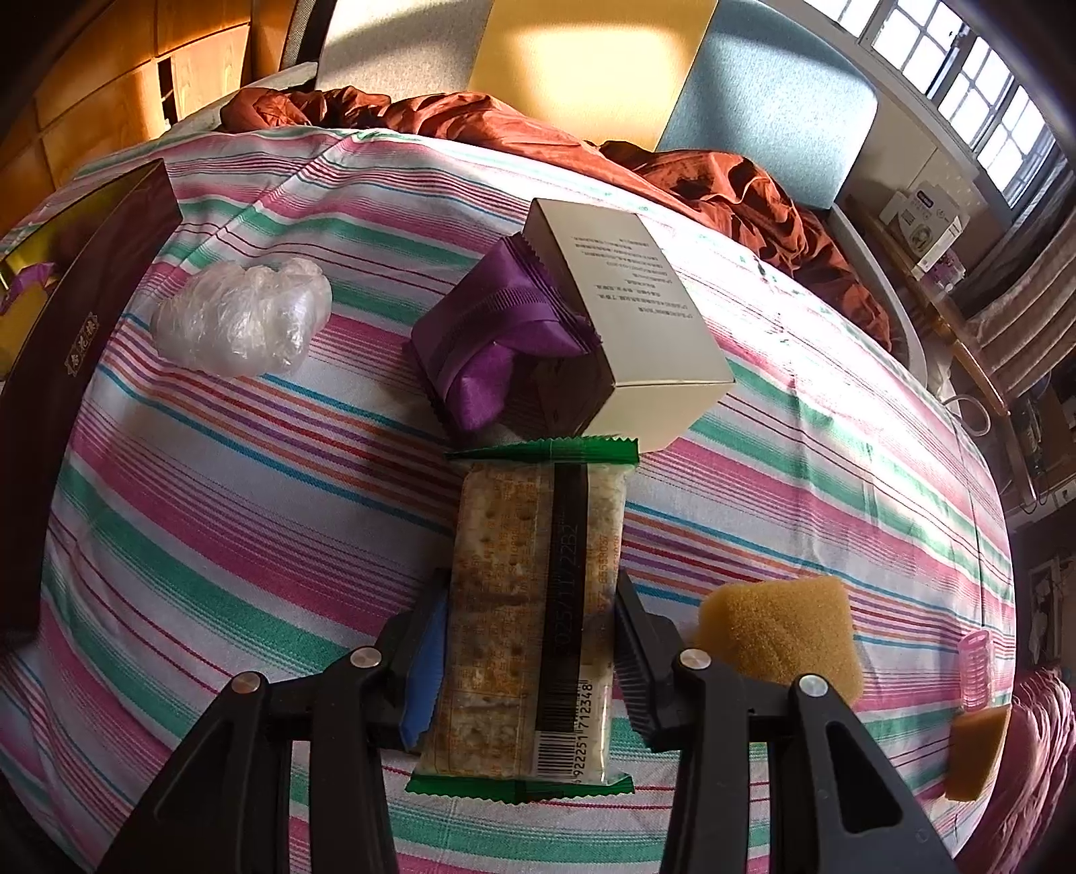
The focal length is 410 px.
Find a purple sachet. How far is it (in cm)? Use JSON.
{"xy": [506, 310], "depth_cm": 11.4}
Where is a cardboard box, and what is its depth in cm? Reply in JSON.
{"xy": [659, 371], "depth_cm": 11.4}
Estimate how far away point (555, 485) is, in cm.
11.6
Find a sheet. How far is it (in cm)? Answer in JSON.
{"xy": [233, 526], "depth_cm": 11.1}
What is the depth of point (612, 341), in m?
0.113
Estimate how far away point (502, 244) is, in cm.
12.8
